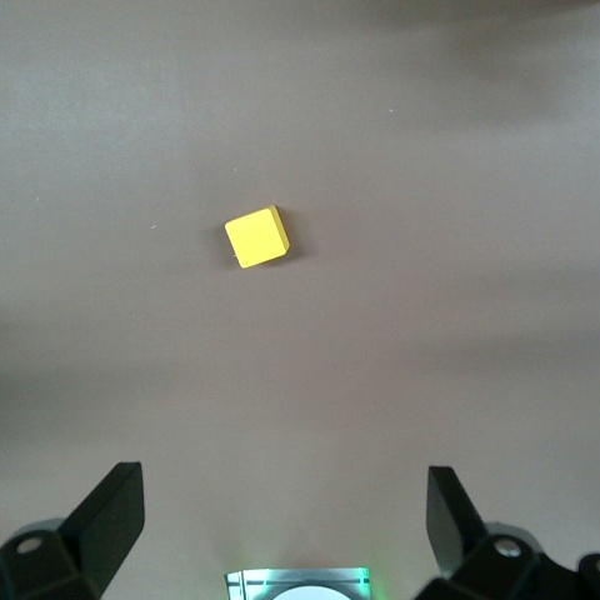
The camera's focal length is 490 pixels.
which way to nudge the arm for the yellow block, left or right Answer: Left
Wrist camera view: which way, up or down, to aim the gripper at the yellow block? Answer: Up
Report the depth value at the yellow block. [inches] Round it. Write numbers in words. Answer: Nineteen inches
